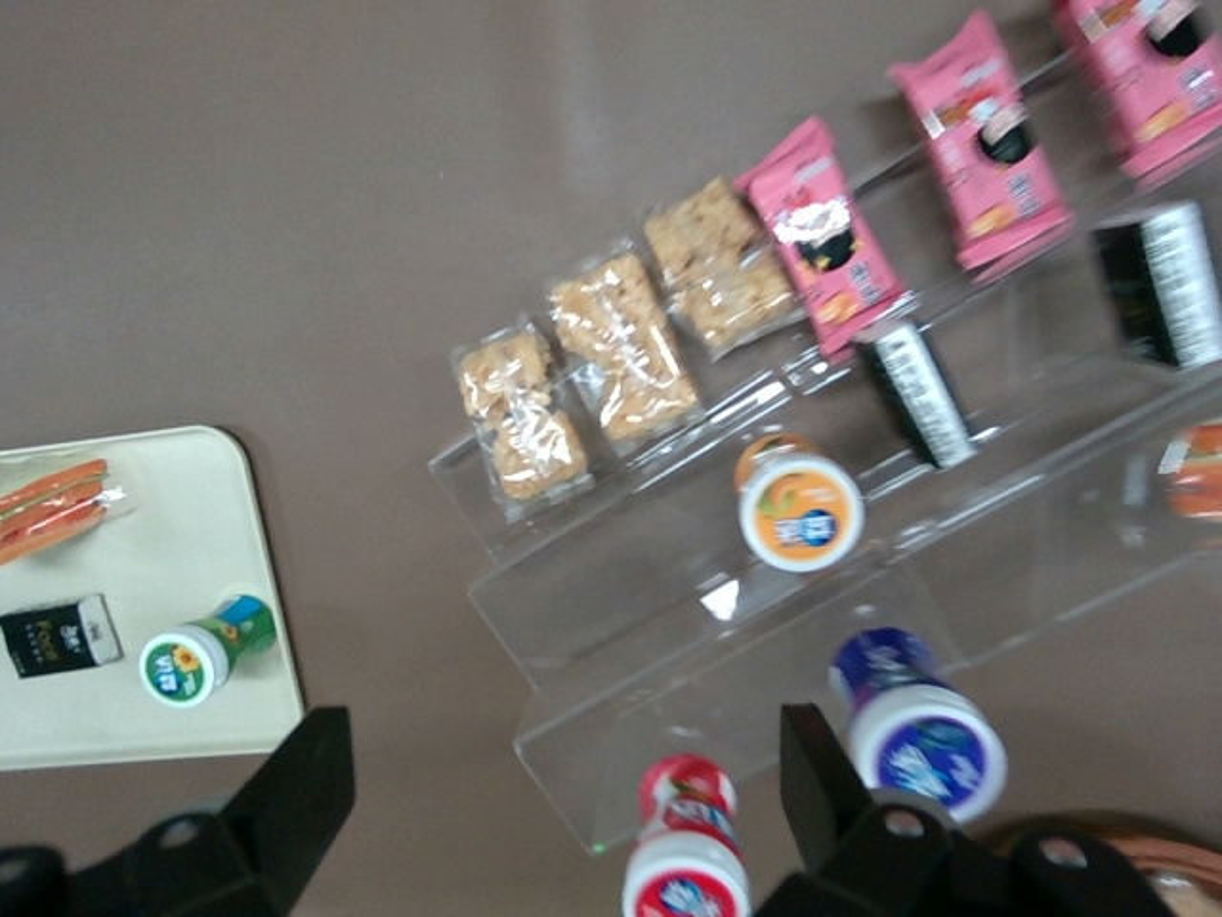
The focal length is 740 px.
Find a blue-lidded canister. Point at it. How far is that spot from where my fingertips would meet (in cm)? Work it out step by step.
Where the fingertips would meet: at (573, 712), depth ≈ 15.5 cm
Blue-lidded canister: at (923, 740), depth ≈ 29.7 cm
Forward = object depth − fingertip depth = 29.7 − 15.5 = 14.2 cm
Right of the fingertips ≈ 13.3 cm
Down from the fingertips ≈ 6.1 cm
Total distance = √(forward² + right² + down²) = √(14.2² + 13.3² + 6.1²) = 20.4 cm
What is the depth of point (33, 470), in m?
0.563
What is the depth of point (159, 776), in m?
0.619
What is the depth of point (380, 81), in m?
0.493
